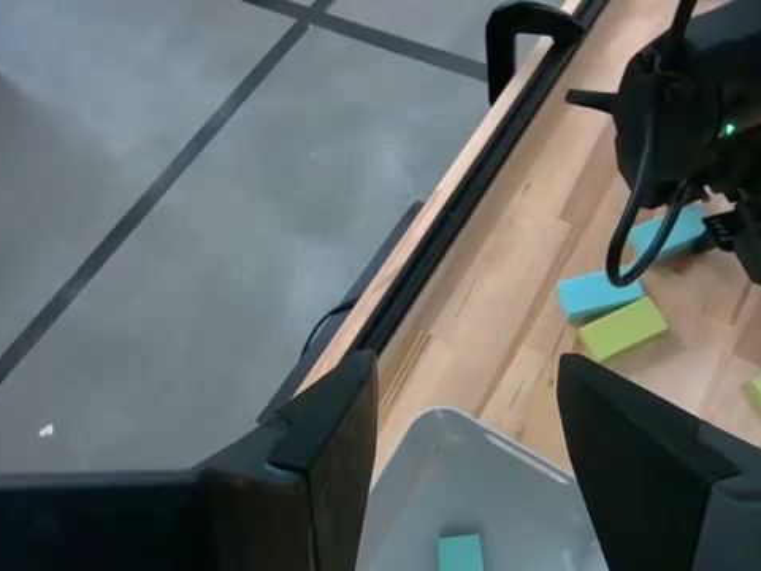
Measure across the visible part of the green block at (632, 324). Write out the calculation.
Physical size ≈ 6.1 cm
Opposite edges: (587, 346), (659, 312)
Size in the image = √((659 − 587)² + (346 − 312)²) = 80 px
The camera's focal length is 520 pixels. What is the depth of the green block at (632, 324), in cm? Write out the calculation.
Depth = focal length × physical size ÷ size in the image = 520 × 6.1 ÷ 80 = 39.6 cm
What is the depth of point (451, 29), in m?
1.795
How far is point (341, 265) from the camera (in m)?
1.473
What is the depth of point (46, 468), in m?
1.369
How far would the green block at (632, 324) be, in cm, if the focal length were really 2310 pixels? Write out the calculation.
Depth = focal length × physical size ÷ size in the image = 2310 × 6.1 ÷ 80 = 176.1 cm
